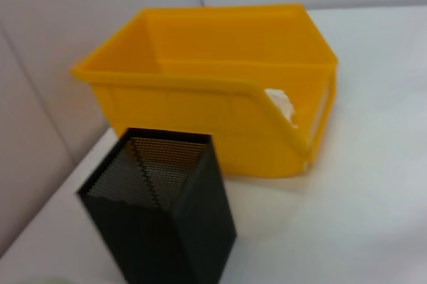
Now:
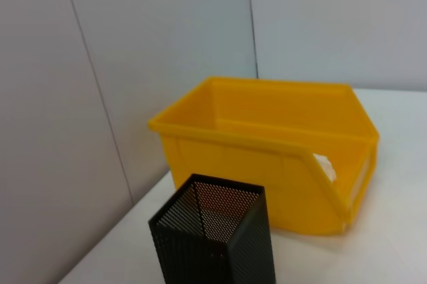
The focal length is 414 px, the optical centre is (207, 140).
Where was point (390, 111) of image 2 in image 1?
[347, 32]
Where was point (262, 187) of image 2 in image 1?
[209, 136]
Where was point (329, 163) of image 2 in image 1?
[286, 97]
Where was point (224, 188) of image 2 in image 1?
[166, 141]
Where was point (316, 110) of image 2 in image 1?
[267, 38]
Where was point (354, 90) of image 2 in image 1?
[308, 10]
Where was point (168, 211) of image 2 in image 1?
[100, 177]
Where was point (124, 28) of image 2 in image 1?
out of view
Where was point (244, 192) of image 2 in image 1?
[189, 144]
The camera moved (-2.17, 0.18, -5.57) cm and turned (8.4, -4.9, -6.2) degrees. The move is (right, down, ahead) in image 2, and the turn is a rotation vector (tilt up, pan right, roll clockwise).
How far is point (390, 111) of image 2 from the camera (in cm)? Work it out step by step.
Same point in image 1: (347, 32)
Lens distortion: small
Corrected for the turn = (347, 32) rotated by (-8.4, 4.9, 6.2) degrees = (392, 110)
Parallax in x = 392 − 390 = 2 px, too small to triangulate
Depth ≈ 65.3 cm
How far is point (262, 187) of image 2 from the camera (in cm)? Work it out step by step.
Same point in image 1: (209, 136)
Lens distortion: small
Corrected for the turn = (209, 136) rotated by (-8.4, 4.9, 6.2) degrees = (242, 199)
Parallax in x = 242 − 262 = -20 px
Pixels from centre = 242 − 207 = 35 px
Depth = (focal length × move right − pixels from centre × move ahead) / parallax = (414 × (-2.17) − 35 × (-5.57)) / (-20) = (-898.38 − (-194.95)) / (-20) = -703.43 / (-20) = 35.2 cm
